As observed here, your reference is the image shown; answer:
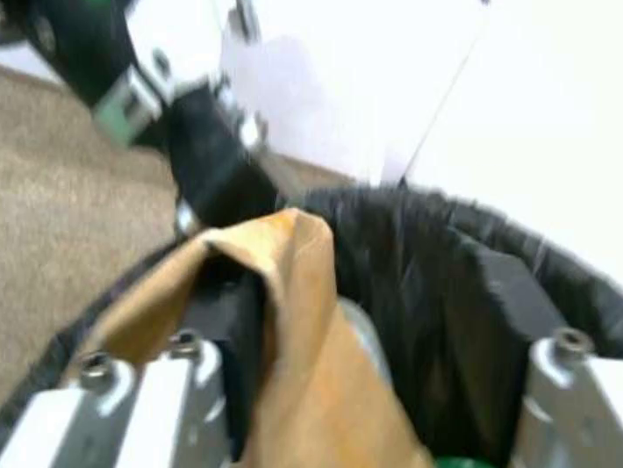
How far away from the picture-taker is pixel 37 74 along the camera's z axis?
0.721 metres

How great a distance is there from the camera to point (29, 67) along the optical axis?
0.713m

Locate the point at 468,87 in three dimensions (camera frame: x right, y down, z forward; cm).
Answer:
(31.5, -22.1, 86.4)

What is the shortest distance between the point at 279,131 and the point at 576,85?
0.532m

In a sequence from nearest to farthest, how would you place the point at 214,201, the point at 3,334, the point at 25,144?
1. the point at 214,201
2. the point at 3,334
3. the point at 25,144

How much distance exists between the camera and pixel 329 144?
952mm

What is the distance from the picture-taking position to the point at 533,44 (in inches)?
28.83

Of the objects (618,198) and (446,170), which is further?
(446,170)

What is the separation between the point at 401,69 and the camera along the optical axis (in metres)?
0.910

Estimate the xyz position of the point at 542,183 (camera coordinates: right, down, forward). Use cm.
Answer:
(38.0, -6.1, 69.6)

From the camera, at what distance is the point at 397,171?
1.038 metres

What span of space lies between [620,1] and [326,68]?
0.480m

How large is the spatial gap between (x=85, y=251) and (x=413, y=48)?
67.5cm

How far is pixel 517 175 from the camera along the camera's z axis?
742mm

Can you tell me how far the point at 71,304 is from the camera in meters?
0.567

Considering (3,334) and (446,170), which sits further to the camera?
(446,170)

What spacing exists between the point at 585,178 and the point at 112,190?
734 mm

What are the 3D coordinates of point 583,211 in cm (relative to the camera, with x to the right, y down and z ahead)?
(40.7, -2.6, 63.2)

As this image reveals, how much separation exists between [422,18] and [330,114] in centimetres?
23.2

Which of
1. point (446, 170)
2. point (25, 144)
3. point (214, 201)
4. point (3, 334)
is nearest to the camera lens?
point (214, 201)

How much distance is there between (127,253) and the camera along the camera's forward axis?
2.113 ft

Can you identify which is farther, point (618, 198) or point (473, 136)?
point (473, 136)

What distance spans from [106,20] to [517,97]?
757 mm
